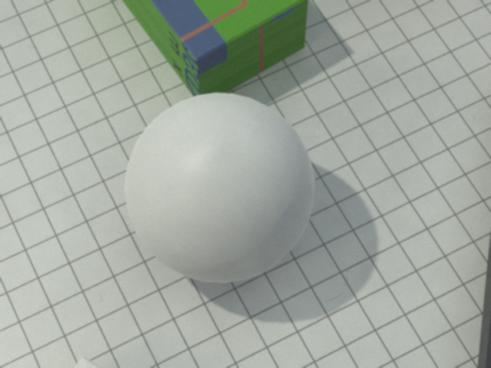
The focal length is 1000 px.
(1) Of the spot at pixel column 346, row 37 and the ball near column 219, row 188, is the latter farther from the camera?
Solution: no
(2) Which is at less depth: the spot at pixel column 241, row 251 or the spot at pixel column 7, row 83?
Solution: the spot at pixel column 241, row 251
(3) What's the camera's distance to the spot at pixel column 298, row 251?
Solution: ~379 mm
